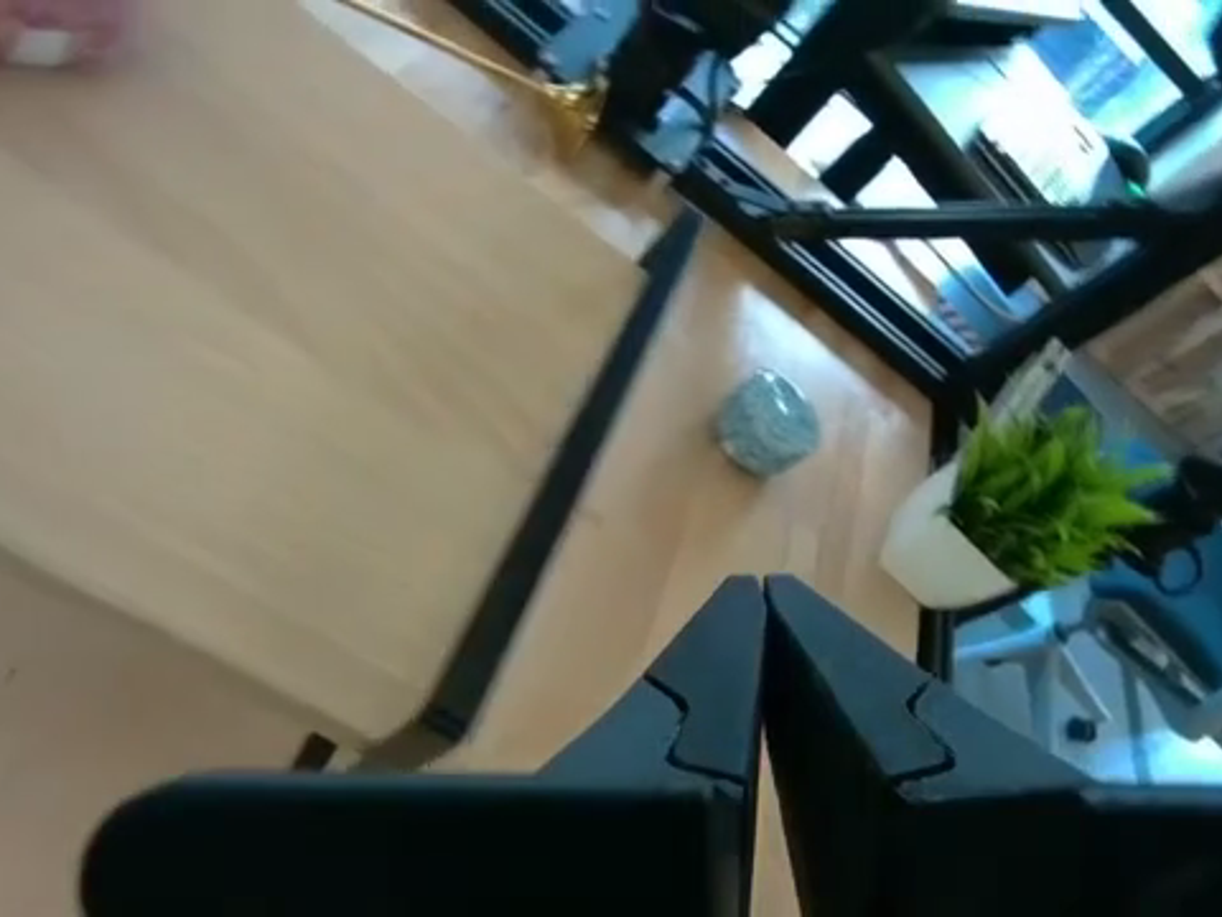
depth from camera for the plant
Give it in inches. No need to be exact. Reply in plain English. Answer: I'd say 19 in.
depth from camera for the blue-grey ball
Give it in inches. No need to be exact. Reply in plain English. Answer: I'd say 19 in.
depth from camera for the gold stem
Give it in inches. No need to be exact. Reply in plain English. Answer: I'd say 22 in.
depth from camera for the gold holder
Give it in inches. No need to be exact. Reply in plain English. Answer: I'd say 21 in.
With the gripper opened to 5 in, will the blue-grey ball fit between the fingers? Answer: yes
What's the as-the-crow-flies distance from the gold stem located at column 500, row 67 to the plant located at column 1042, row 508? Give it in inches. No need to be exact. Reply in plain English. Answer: That's roughly 18 in.
